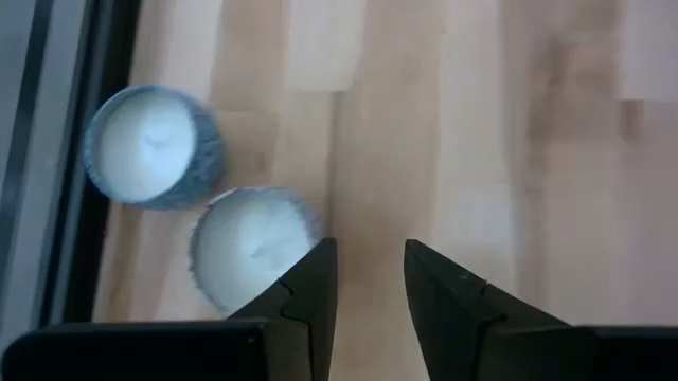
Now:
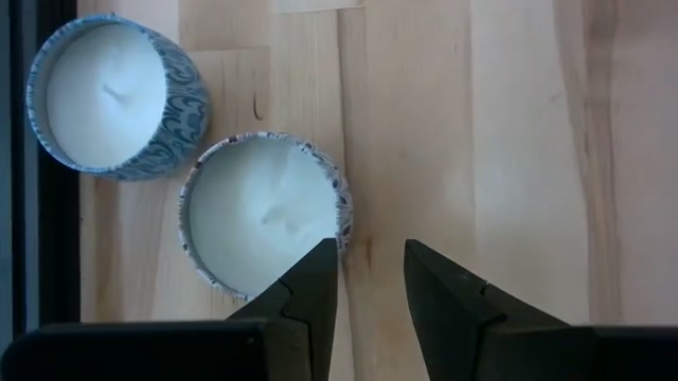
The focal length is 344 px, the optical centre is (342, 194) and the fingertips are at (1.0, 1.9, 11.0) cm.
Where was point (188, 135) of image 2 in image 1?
[202, 181]
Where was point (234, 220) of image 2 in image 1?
[231, 253]
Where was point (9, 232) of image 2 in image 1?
[51, 238]
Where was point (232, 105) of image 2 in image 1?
[242, 160]
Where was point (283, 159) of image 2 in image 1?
[274, 210]
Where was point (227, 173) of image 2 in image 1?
[230, 215]
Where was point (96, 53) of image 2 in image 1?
[142, 112]
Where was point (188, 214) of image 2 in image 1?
[196, 243]
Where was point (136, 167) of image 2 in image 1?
[159, 201]
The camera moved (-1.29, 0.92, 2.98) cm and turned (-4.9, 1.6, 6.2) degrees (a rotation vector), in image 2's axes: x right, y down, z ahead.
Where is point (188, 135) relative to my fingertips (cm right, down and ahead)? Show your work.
Match in image 1: (202, 181)
Lens distortion: small
Without the rotation = (202, 181) rotated by (4.9, -1.6, -6.2) degrees = (188, 167)
Disparity in y = 167 - 135 = 32 px
Pixels from centre = 167 - 194 = -27 px
Depth = (focal length × move down - pixels from centre × move ahead) / disparity = (344 × 0.92 - (-27) × 2.98) / 32 = (316.48 - (-80.46)) / 32 = 396.94 / 32 = 12.4 cm
Right of the camera = (x - centre x) × depth / focal length = (188 - 342) × 12.4 / 344 = -5.6 cm
Down from the camera = (y - centre y) × depth / focal length = (135 - 194) × 12.4 / 344 = -2.1 cm
From the fingertips = (right, down, depth) - fingertips = (-5.6, -2.1, 12.4) - (1.0, 1.9, 11.0) = (-6.6, -4.0, 1.4) cm
Between the fingers? no
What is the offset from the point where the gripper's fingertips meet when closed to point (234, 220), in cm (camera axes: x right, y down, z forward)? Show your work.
Match in image 1: (231, 253)
Lens distortion: small
Without the rotation = (231, 253) rotated by (4.9, -1.6, -6.2) degrees = (227, 236)
Disparity in y = 236 - 220 = 16 px
Pixels from centre = 236 - 194 = 42 px
Depth = (focal length × move down - pixels from centre × move ahead) / disparity = (344 × 0.92 - 42 × 2.98) / 16 = (316.48 - 125.16) / 16 = 191.32 / 16 = 12.0 cm
Right of the camera = (x - centre x) × depth / focal length = (234 - 342) × 12.0 / 344 = -3.8 cm
Down from the camera = (y - centre y) × depth / focal length = (220 - 194) × 12.0 / 344 = 0.9 cm
From the fingertips = (right, down, depth) - fingertips = (-3.8, 0.9, 12.0) - (1.0, 1.9, 11.0) = (-4.8, -1.0, 1.0) cm
Between the fingers? maybe
